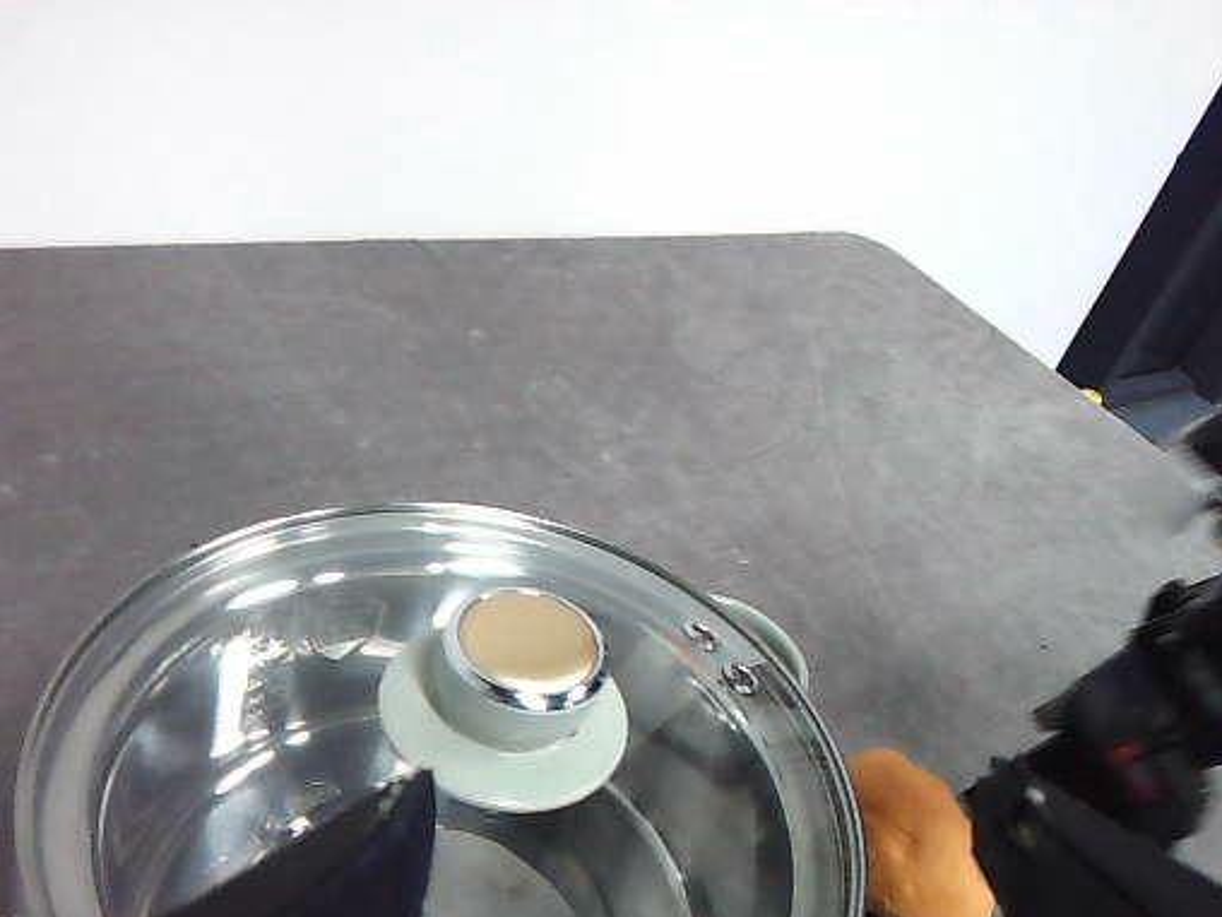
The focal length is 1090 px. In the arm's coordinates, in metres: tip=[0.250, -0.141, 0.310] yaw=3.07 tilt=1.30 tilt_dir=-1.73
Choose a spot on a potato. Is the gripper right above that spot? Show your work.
Potato: pixel (920, 845)
Going straight down, the gripper lands: below the picture
Offset right in the picture ≈ 0.171 m
Offset up in the picture ≈ 0.226 m
Picture right, in the arm's axes = (cos(yaw), sin(yaw)) = (cos(3.07), sin(3.07)) = (-0.997, 0.072)
Picture up, in the arm's axes = (-sin(yaw), cos(yaw)) = (-0.072, -0.997)
Move = offset right · picture right + offset up · picture up = 0.171 · (-0.997, 0.072) + 0.226 · (-0.072, -0.997) = (-0.187, -0.213) m
Target = tip + move = (0.250, -0.141) + (-0.187, -0.213) = (0.063, -0.354) m
Distance to move = √((-0.187)² + (-0.213)²) = 0.283 m
Lined up (within 0.02 m)? 0.283 ≥ 0.02, so no
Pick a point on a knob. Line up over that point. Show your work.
Knob: pixel (511, 687)
Going straight down, the gripper lands: below the picture
Offset right in the picture ≈ -0.023 m
Offset up in the picture ≈ 0.122 m
Picture right, in the arm's axes = (cos(yaw), sin(yaw)) = (cos(3.07), sin(3.07)) = (-0.997, 0.072)
Picture up, in the arm's axes = (-sin(yaw), cos(yaw)) = (-0.072, -0.997)
Move = offset right · picture right + offset up · picture up = -0.023 · (-0.997, 0.072) + 0.122 · (-0.072, -0.997) = (0.014, -0.123) m
Target = tip + move = (0.250, -0.141) + (0.014, -0.123) = (0.264, -0.264) m
Distance to move = √(0.014² + (-0.123)²) = 0.124 m
Lined up before moving (within 0.02 m)? 0.124 ≥ 0.02, so no
